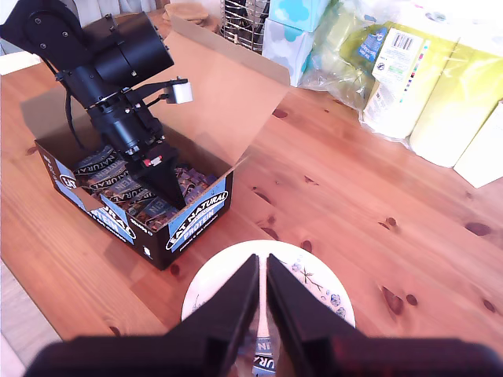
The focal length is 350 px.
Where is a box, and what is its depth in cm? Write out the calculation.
Location: (287, 45)
Edges: (263, 46), (306, 60)
Size in the image = sqrt((306 - 263)^2 + (60 - 46)^2) = 45 px
Physical size ≈ 10.1 cm
Depth = focal length * physical size / size in the image = 350 * 10.1 / 45 = 78.6 cm
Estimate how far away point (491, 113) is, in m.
0.571
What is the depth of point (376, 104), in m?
0.674
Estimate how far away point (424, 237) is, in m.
0.543
